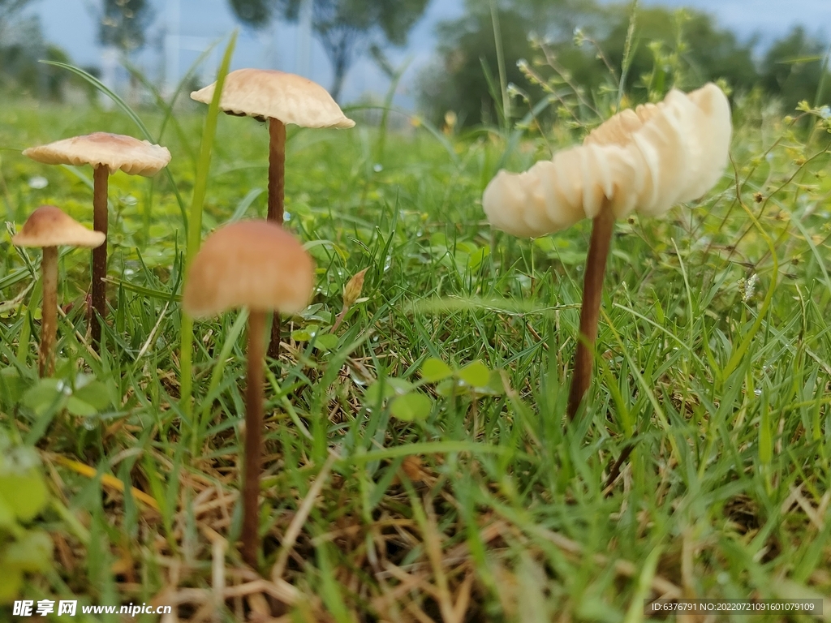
width of the small mushroom seen at column 260, row 290 in scene	18mm
the brown mushroom cap seen at column 277, row 99 z-depth	158mm
length (the wavy edged mushroom cap seen at column 622, row 168)	49mm
depth of the wavy edged mushroom cap seen at column 622, row 168	135mm
the small mushroom seen at column 260, row 290 len	55mm
